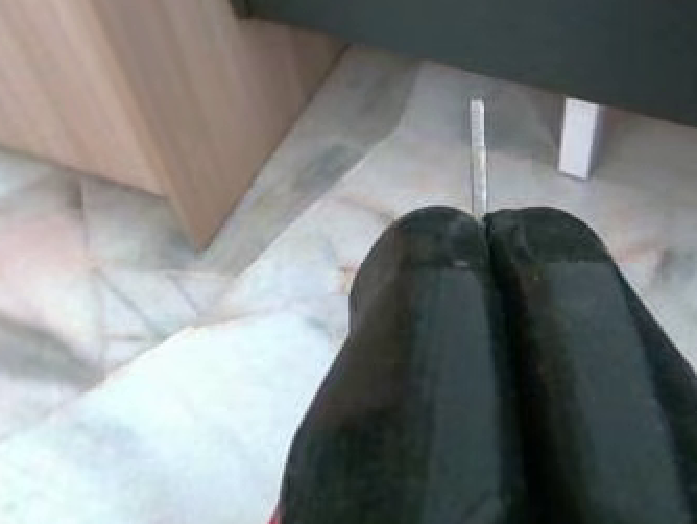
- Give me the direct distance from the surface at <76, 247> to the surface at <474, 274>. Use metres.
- 0.971 m
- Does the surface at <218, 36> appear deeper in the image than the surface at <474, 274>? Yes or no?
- yes
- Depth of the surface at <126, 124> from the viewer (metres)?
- 0.822 m
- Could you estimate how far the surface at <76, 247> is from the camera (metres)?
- 0.991 m
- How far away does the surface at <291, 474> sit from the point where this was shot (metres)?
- 0.065 m
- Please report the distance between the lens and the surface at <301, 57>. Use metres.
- 1.011 m
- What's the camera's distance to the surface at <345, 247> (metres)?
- 0.943 m
